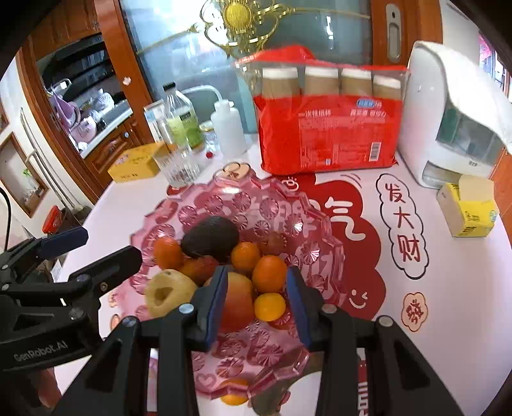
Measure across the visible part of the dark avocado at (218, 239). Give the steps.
Actual size ≈ 6.9 cm
Edges: (186, 233), (238, 243)
Size in the image = √((238 − 186)² + (243 − 233)²) = 53 px
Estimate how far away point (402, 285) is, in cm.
20.5
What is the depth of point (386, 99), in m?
0.23
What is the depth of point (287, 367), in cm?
12.8
